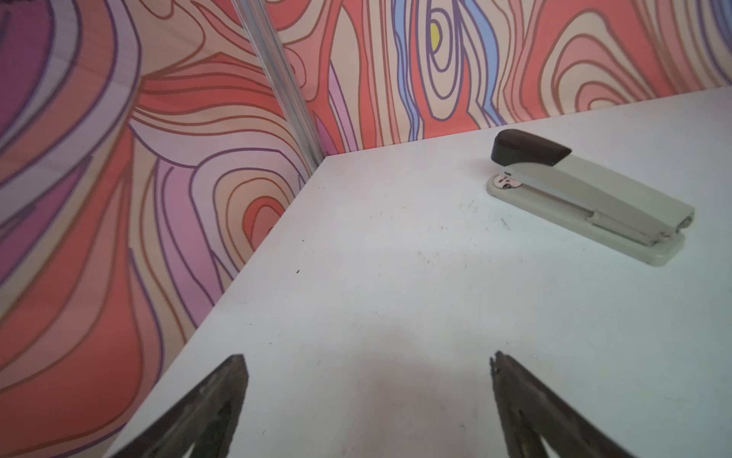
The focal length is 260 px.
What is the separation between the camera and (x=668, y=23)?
0.30m

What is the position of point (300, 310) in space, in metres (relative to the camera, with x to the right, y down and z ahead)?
(-0.065, 0.077, 0.248)

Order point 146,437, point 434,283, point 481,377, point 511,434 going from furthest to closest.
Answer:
point 434,283 > point 481,377 > point 511,434 > point 146,437

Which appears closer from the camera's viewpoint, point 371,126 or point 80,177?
point 80,177

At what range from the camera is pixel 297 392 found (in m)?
0.19

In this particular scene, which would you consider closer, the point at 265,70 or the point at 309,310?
the point at 309,310

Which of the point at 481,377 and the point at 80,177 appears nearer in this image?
the point at 481,377

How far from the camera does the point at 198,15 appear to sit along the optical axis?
33.8 centimetres

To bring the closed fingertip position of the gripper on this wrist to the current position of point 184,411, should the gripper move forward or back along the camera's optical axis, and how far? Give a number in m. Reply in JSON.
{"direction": "back", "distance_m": 0.028}

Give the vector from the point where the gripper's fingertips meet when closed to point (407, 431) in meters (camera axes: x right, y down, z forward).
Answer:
(0.024, 0.066, 0.059)

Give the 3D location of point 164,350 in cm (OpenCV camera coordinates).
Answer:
(-23.4, 13.4, 29.4)

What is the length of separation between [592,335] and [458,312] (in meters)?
0.08

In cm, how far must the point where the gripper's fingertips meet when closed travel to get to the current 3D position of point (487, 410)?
10.2

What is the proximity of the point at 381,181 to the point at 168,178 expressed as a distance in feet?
0.87

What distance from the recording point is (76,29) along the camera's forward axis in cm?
23.3

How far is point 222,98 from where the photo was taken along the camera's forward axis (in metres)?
0.37

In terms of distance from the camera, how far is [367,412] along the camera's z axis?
0.17 meters

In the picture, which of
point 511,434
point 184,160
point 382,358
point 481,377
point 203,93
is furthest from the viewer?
point 203,93

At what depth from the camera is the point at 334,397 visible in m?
0.18

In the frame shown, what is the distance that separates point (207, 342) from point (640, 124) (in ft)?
1.69

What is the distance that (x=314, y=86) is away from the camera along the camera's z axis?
471 millimetres

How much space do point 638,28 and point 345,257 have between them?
1.435 feet

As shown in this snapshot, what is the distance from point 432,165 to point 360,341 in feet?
0.82

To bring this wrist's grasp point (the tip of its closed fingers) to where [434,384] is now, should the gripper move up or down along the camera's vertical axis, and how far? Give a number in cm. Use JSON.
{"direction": "down", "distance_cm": 4.7}

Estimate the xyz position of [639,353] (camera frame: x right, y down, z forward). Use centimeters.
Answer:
(15.6, 6.9, 14.7)

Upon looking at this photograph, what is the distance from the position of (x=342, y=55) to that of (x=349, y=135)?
0.13 meters

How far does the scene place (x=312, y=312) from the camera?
0.24 meters
